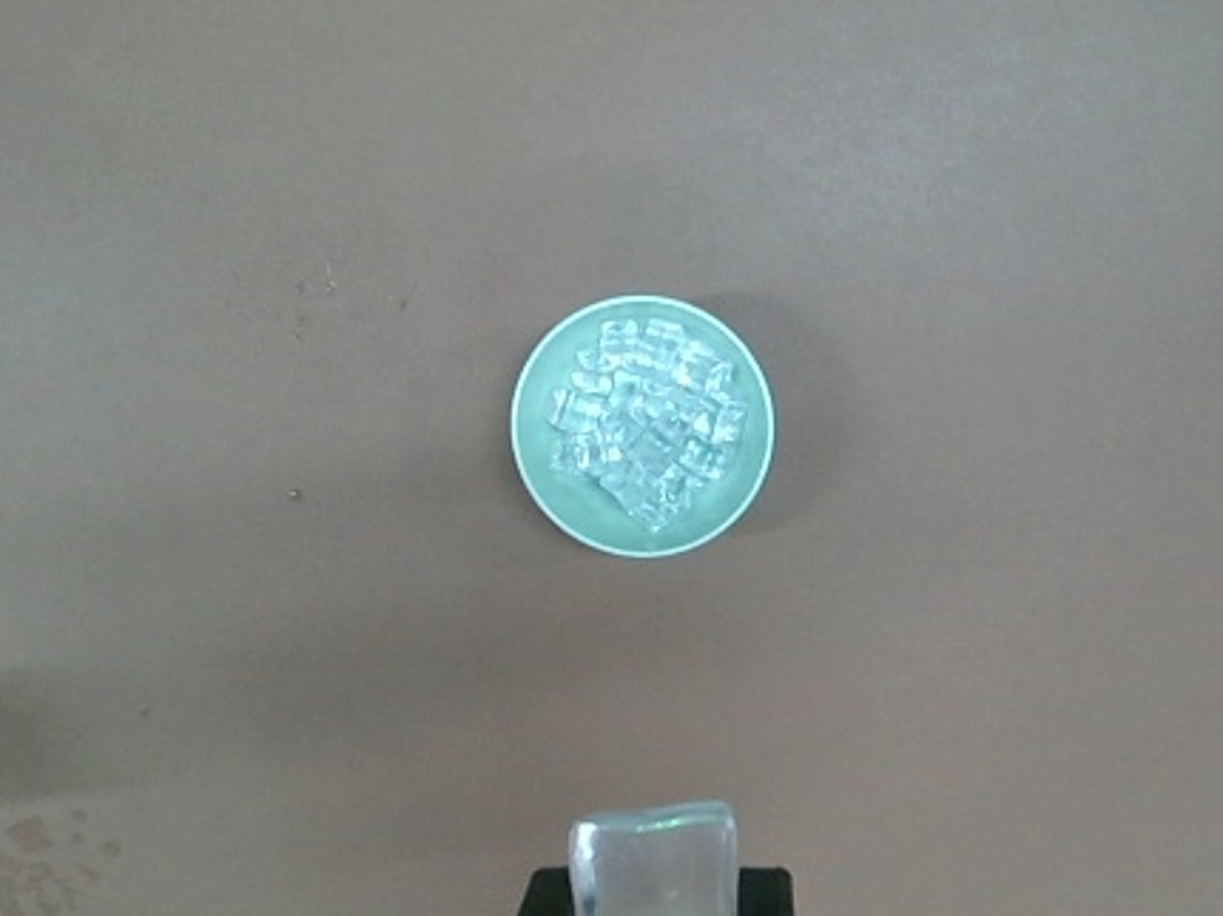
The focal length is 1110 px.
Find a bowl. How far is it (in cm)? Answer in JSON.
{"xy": [575, 502], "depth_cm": 58.3}
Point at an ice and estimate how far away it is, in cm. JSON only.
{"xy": [652, 871], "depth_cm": 16.1}
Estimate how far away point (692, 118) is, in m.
0.575
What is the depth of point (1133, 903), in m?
0.673
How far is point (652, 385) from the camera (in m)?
0.579
